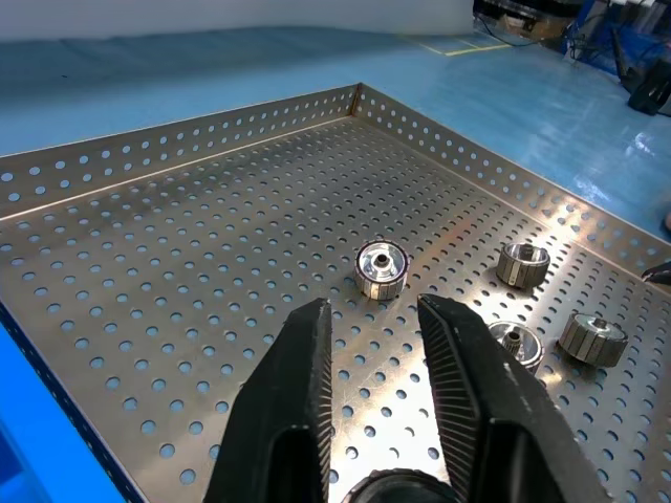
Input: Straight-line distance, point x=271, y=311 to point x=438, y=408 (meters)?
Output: 0.185 meters
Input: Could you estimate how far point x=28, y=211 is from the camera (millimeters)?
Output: It's 272 millimeters away.
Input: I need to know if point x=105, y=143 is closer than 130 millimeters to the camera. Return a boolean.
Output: False
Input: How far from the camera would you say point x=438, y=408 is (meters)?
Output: Maybe 0.082 meters.
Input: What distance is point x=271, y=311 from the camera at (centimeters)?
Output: Maybe 25.8 centimeters.
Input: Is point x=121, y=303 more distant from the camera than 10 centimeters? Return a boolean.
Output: True
